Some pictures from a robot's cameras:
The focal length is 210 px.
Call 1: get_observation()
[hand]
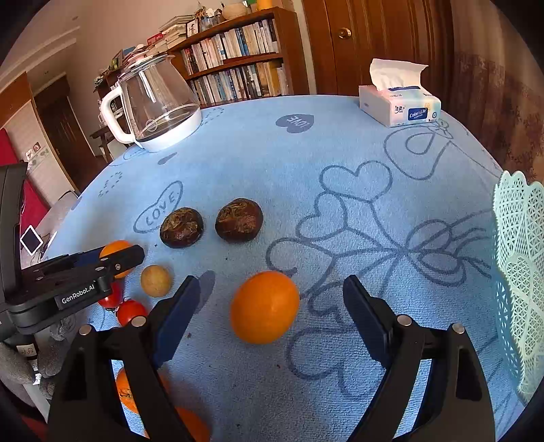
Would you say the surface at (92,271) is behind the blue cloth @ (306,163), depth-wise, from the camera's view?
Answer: nope
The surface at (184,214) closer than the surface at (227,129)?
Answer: yep
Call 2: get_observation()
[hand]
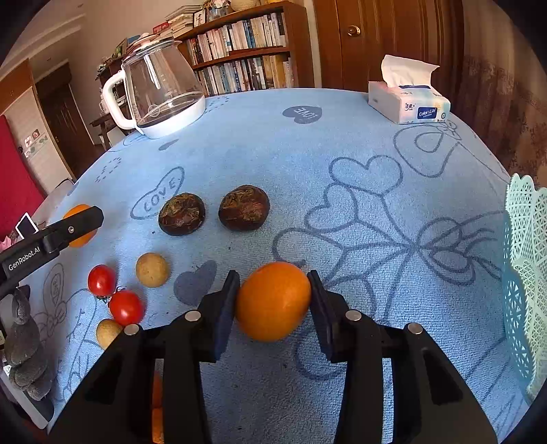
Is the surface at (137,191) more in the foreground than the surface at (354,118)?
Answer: yep
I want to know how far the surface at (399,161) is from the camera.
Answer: about 0.187 m
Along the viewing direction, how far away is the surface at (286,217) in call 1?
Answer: about 0.179 m
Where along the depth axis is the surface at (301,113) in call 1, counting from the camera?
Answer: about 0.326 m
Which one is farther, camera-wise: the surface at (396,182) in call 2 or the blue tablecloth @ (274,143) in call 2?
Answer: the blue tablecloth @ (274,143) in call 2
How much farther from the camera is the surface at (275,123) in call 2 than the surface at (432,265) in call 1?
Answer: 0.155 m
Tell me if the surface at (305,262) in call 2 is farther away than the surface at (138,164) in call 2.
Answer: nope
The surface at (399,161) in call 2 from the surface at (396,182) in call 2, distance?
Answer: about 0.039 m
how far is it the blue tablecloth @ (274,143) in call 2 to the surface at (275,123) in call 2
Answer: about 0.061 m
